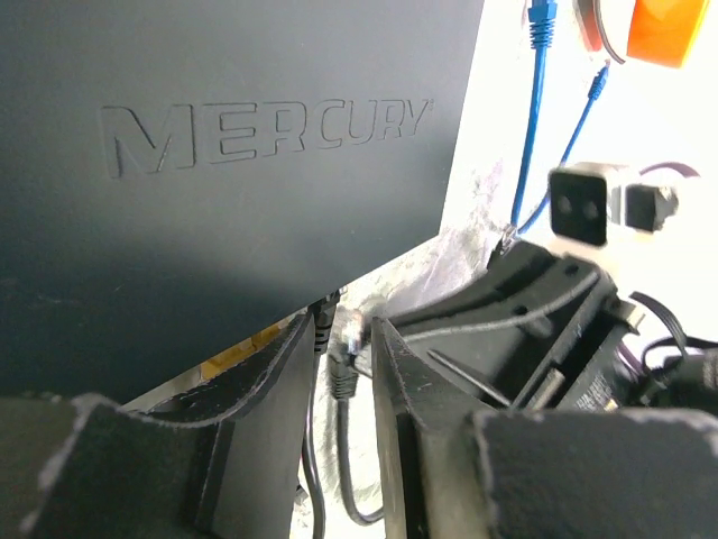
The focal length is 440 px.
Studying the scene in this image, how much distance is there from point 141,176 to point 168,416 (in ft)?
0.128

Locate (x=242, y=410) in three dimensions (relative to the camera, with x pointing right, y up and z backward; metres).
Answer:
(-0.018, -0.022, -0.070)

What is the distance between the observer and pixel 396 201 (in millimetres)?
148

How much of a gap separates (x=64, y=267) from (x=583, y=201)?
0.239m

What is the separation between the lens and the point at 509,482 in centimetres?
3.0

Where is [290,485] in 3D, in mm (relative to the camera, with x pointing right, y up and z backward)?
(-17, -53, -109)

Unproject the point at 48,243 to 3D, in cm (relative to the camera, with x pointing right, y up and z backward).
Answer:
(-4.6, 0.4, -6.5)

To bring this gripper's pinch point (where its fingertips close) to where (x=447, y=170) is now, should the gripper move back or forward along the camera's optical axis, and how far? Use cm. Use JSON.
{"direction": "forward", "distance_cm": 2.2}

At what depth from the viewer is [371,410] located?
26.3 centimetres

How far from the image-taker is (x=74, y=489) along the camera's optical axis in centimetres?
3.3

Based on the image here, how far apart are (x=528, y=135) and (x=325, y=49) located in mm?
220

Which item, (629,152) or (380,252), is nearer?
(380,252)

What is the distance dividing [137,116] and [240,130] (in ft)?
0.069

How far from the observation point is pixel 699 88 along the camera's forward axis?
0.549 m

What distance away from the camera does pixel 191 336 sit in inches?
3.69

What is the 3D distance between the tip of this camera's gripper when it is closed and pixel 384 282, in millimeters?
72

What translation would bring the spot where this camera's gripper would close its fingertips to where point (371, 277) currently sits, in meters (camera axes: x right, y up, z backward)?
(0.013, 0.015, -0.057)

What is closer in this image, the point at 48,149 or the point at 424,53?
the point at 48,149

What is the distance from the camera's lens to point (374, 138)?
4.89 inches

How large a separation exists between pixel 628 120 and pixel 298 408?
0.664 m

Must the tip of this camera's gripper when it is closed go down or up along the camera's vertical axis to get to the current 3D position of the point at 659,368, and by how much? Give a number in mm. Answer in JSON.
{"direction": "down", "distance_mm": 36}

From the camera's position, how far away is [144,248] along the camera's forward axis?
0.078 meters

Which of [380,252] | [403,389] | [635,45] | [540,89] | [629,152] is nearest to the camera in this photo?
[403,389]

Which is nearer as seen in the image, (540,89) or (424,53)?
(424,53)

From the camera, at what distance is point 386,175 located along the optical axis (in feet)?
0.448

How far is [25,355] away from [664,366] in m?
0.285

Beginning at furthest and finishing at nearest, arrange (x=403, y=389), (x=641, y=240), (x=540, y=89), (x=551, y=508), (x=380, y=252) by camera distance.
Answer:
(x=540, y=89) > (x=641, y=240) > (x=380, y=252) > (x=403, y=389) > (x=551, y=508)
